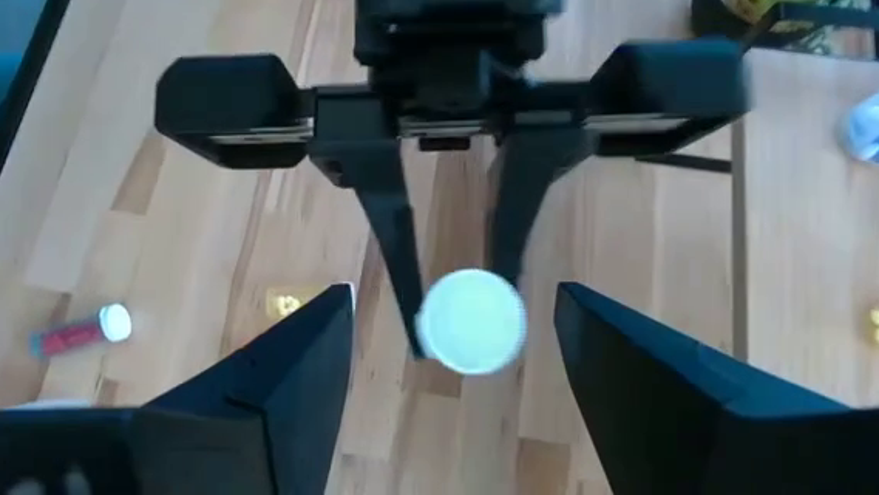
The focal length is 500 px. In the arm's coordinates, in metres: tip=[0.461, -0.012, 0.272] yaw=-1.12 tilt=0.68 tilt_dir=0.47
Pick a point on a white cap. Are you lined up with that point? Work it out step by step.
White cap: at (468, 322)
Going straight down, the gripper lands at: (457, 318)
Error right in the picture ≈ 0.004 m
Error up in the picture ≈ -0.001 m
Picture right, in the arm's axes = (cos(yaw), sin(yaw)) = (cos(-1.12), sin(-1.12)) = (0.436, -0.900)
Picture up, in the arm's axes = (-sin(yaw), cos(yaw)) = (0.900, 0.436)
Move = error right · picture right + error up · picture up = 0.004 · (0.436, -0.900) + (-0.001) · (0.900, 0.436) = (0.001, -0.004) m
Target = tip + move = (0.461, -0.012) + (0.001, -0.004) = (0.462, -0.016) m
Distance to move = √(0.001² + (-0.004)²) = 0.004 m
Lined up (within 0.02 m)? 0.004 < 0.02, so yes
